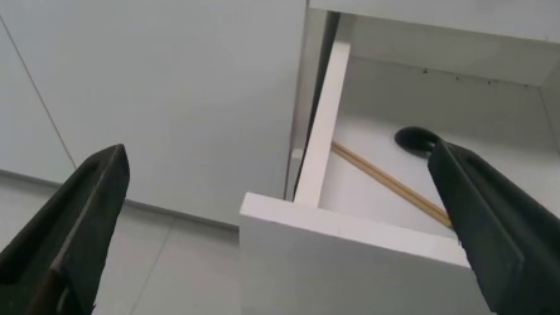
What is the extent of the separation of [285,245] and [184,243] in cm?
53.8

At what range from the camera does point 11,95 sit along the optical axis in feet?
1.807

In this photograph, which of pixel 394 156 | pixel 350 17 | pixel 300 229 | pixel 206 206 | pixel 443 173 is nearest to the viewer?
pixel 443 173

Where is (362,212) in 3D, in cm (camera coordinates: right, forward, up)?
(8.8, 45.2, -6.0)

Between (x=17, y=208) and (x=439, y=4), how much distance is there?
2.643 ft

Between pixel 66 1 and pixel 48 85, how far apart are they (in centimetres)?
14.3

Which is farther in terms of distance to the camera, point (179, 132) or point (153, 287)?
point (153, 287)

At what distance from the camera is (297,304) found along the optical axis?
313mm

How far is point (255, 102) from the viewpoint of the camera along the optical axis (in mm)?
472

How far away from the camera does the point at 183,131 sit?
0.529 metres

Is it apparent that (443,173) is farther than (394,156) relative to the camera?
No

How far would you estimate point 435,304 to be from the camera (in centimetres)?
26.5

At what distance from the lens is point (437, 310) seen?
0.891ft

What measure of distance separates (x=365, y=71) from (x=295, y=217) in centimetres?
42.4

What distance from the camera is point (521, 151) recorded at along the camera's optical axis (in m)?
0.533

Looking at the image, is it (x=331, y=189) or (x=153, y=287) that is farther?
(x=153, y=287)

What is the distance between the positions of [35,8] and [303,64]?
30.4cm

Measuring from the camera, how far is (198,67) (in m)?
0.452

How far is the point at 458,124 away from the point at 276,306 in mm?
369

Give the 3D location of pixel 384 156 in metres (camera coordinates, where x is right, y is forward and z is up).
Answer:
(0.124, 0.507, 0.000)

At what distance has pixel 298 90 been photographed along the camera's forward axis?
1.474 ft

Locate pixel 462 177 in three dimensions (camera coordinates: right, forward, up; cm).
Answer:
(4.8, 11.1, -0.5)

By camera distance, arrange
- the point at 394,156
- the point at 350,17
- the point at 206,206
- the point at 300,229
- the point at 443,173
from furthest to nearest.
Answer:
the point at 206,206, the point at 394,156, the point at 350,17, the point at 300,229, the point at 443,173
